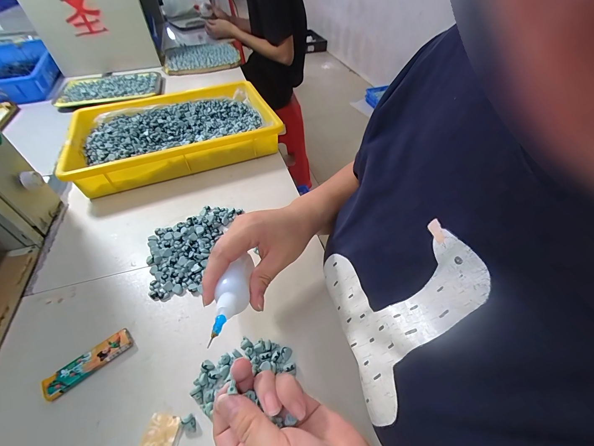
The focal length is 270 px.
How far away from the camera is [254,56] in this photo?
4.217ft

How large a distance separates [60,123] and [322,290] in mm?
960

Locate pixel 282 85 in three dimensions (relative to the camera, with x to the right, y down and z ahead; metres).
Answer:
(-0.068, -0.663, 1.297)

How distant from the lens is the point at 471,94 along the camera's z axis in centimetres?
19.1

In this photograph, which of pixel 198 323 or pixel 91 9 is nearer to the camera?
pixel 198 323

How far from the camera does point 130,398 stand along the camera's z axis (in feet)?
0.85

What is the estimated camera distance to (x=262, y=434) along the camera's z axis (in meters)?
0.17

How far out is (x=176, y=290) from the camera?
0.34 metres

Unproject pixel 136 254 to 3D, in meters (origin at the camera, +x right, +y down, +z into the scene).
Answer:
(-0.225, 0.044, 0.378)

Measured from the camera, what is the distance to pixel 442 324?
175mm

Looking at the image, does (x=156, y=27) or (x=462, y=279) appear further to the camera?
(x=156, y=27)

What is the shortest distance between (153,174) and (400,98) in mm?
412

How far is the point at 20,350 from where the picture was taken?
29.4cm

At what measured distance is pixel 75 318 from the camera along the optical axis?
0.32 metres

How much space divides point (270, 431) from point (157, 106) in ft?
2.11

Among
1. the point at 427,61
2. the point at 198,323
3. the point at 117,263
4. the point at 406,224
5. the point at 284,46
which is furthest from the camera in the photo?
the point at 284,46

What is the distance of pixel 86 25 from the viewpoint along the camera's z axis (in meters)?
0.83

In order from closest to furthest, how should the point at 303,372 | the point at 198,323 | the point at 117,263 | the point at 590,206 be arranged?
the point at 590,206
the point at 303,372
the point at 198,323
the point at 117,263

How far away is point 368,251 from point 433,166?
0.283ft

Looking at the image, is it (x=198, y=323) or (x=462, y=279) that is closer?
(x=462, y=279)

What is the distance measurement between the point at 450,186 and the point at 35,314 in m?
0.46

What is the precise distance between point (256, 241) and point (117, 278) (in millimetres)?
235

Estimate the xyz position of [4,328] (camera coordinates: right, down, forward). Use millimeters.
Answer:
(-333, 120, 307)
